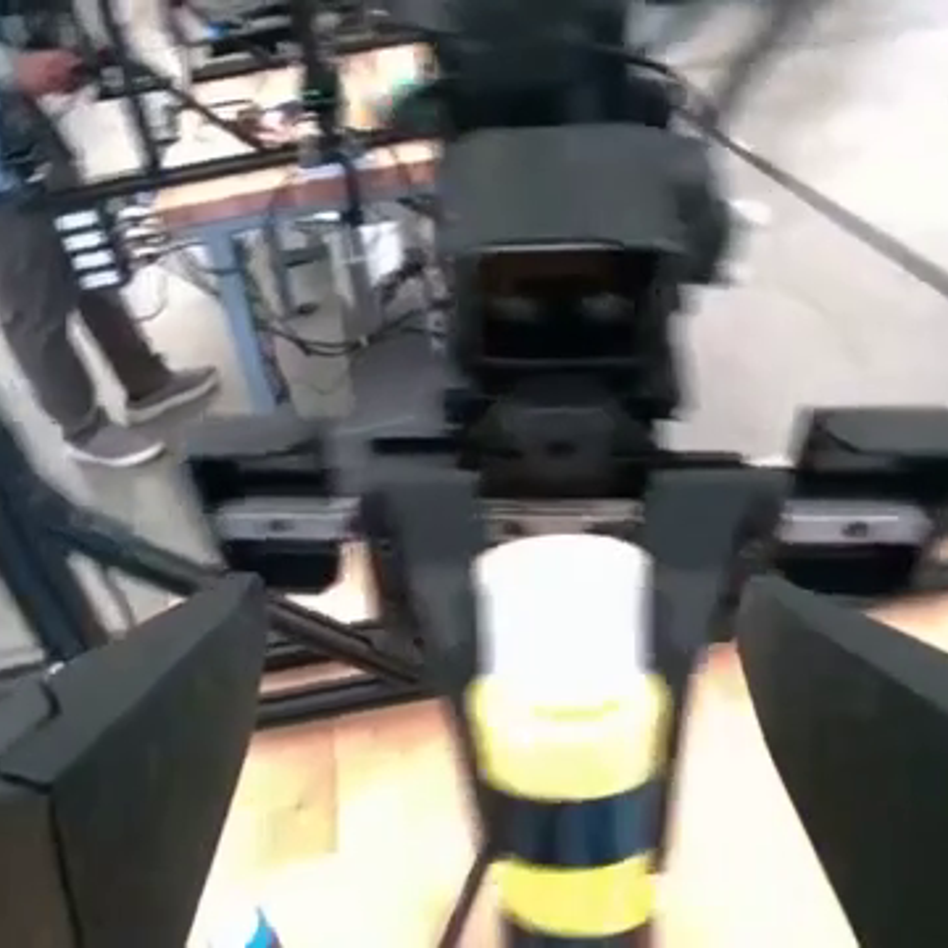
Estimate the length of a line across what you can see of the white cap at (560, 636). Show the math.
Physical span ≈ 3.0 cm
Endpoints: (560, 535), (560, 704)
Span in pixels = 704 - 535 = 169 px
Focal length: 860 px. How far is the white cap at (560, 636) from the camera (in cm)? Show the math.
Distance = focal length * physical span / span in pixels = 860 * 3.0 / 169 = 15.3 cm
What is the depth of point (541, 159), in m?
0.184
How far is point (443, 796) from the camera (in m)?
0.579
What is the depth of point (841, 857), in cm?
8.5
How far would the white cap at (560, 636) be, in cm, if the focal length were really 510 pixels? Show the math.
Distance = focal length * physical span / span in pixels = 510 * 3.0 / 169 = 9.1 cm
